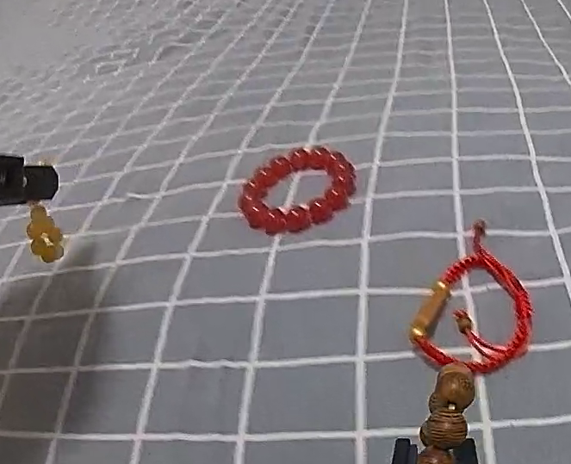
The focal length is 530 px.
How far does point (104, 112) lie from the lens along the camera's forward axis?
1.741 feet

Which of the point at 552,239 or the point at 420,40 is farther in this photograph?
the point at 420,40

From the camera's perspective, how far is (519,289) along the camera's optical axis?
223 mm

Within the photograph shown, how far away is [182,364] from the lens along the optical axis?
9.55 inches

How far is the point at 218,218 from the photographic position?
32.5 cm

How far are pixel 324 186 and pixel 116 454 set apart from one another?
0.638 feet

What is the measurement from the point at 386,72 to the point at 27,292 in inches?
13.51

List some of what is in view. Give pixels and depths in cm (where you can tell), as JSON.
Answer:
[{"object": "yellow bracelet", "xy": [45, 233]}, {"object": "brown wooden bead bracelet", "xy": [443, 447]}, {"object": "gold tube", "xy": [431, 312], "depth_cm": 22.8}, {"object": "red bead bracelet", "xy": [299, 190]}]

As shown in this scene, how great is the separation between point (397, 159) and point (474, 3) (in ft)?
1.292

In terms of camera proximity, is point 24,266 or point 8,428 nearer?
point 8,428

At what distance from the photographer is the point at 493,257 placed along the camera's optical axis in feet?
0.799

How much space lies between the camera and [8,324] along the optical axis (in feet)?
0.977

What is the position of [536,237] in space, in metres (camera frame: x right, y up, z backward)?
(0.129, 0.000, -0.253)

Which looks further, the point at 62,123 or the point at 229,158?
the point at 62,123

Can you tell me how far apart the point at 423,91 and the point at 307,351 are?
0.268m

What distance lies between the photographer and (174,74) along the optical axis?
0.567m

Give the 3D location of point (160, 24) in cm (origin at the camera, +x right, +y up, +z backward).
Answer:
(-20.6, 31.6, -75.8)

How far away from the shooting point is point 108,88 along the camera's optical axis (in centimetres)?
59.1
